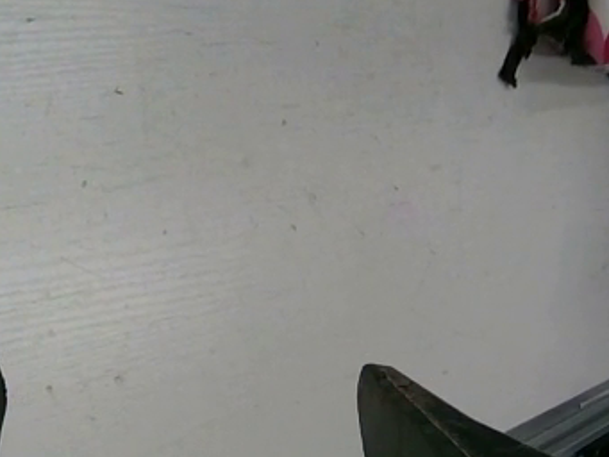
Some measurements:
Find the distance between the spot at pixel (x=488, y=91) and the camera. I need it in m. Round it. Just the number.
0.48
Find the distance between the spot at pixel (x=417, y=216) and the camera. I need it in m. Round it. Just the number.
0.45
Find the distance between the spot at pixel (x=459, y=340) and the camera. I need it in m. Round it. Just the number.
0.49
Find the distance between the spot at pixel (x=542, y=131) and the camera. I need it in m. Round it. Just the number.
0.53
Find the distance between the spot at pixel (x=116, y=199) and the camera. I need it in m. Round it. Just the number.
0.31
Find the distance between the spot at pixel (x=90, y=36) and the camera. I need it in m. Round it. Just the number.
0.29
